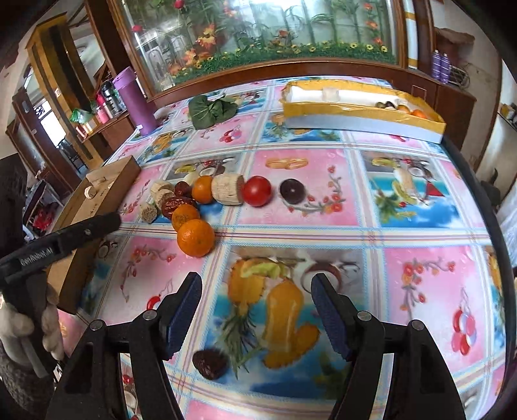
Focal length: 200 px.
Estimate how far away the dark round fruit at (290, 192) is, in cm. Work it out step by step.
True size ≈ 2.5 cm
Edges: (284, 199), (301, 182)
Size in the image = √((301 - 284)² + (199 - 182)²) = 24 px
Distance = focal length × true size / size in the image = 200 × 2.5 / 24 = 20.8 cm
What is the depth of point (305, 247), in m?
0.171
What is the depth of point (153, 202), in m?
0.263
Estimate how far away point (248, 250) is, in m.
0.183
